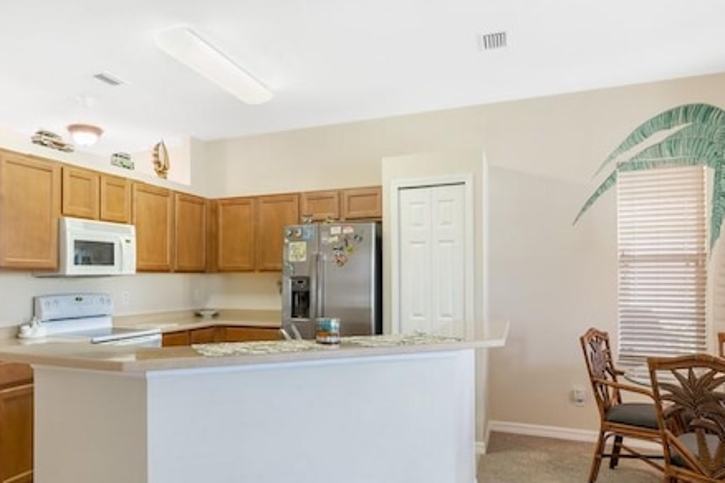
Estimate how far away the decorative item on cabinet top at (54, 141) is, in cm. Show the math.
Edge pixels: (31, 136), (73, 148)
Actual size ≈ 33.5 cm
Size in the image = sqrt((73 - 31)^2 + (148 - 136)^2) = 44 px
Focal length ≈ 500 px
Depth = focal length * actual size / size in the image = 500 * 33.5 / 44 = 380.7 cm
